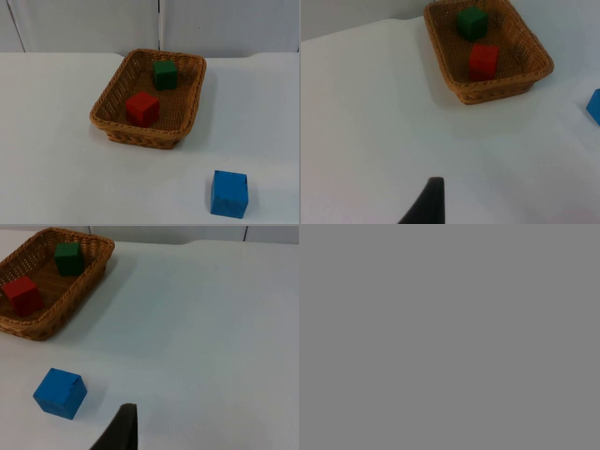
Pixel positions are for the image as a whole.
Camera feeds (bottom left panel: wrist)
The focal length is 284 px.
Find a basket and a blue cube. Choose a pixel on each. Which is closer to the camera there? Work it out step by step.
Basket: pixel (70, 301), depth ≈ 50.9 cm
Blue cube: pixel (60, 392), depth ≈ 39.3 cm
Comparison: 39.3 < 50.9
Closer to the camera: blue cube
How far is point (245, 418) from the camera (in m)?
0.408
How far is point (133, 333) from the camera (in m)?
0.524
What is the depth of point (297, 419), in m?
0.403
